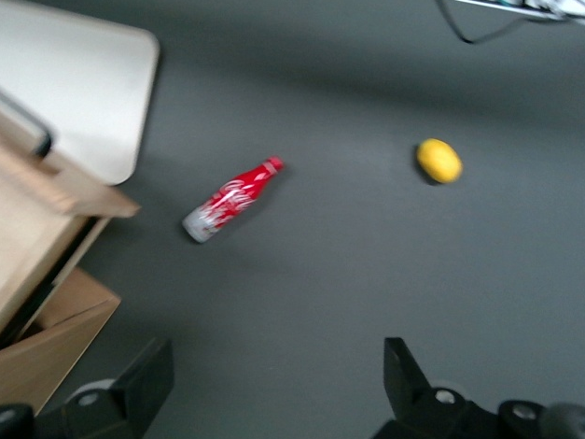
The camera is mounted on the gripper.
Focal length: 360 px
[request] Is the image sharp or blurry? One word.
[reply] Blurry
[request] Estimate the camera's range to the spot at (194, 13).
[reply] approximately 0.625m
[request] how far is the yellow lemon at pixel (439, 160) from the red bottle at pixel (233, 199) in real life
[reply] approximately 0.353m
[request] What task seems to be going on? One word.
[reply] Sorting
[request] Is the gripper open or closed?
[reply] It is open
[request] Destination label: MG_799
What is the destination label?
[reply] The destination label is MG_799.
